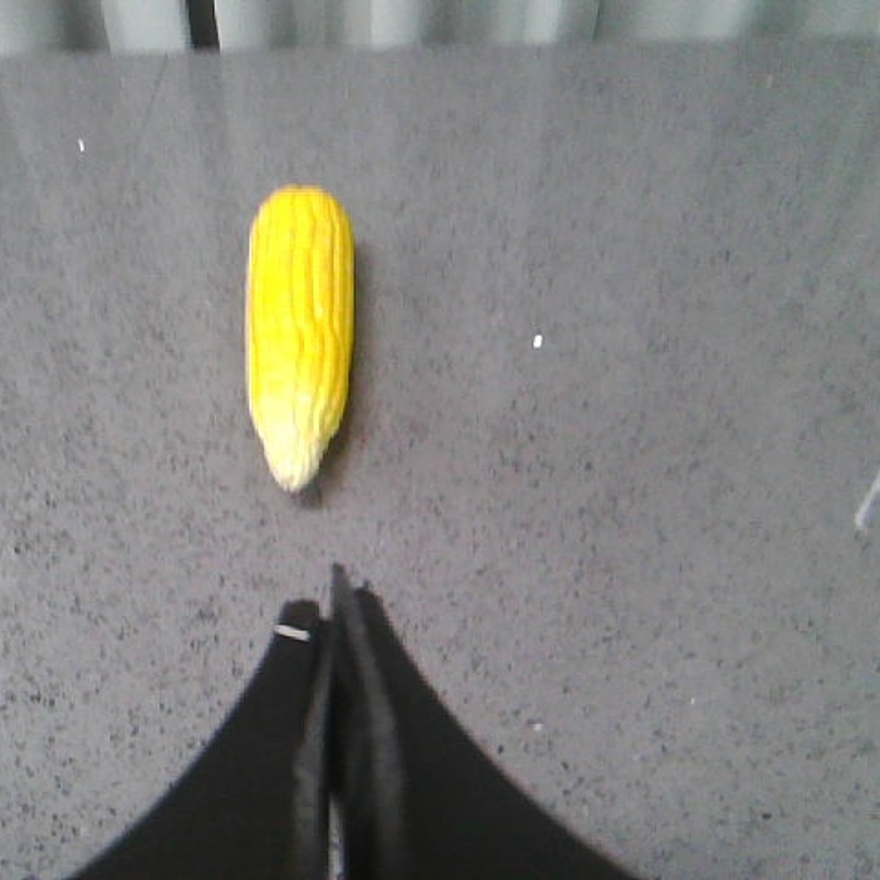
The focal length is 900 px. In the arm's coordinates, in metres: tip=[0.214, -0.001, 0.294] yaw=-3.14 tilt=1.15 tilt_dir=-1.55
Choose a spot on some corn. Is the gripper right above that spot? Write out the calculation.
Corn: at (301, 239)
Where the gripper would land: below the image
Gap right in the image ≈ -0.021 m
Gap up in the image ≈ 0.297 m
Image right, in the arm's axes = (cos(yaw), sin(yaw)) = (cos(-3.14), sin(-3.14)) = (-1.000, -0.002)
Image up, in the arm's axes = (-sin(yaw), cos(yaw)) = (0.002, -1.000)
Move = gap right × image right + gap up × image up = -0.021 × (-1.000, -0.002) + 0.297 × (0.002, -1.000) = (0.022, -0.297) m
Target = tip + move = (0.214, -0.001) + (0.022, -0.297) = (0.236, -0.298) m
Distance to move = √(0.022² + (-0.297)²) = 0.298 m
Lined up (within 0.02 m)? 0.298 ≥ 0.02, so no
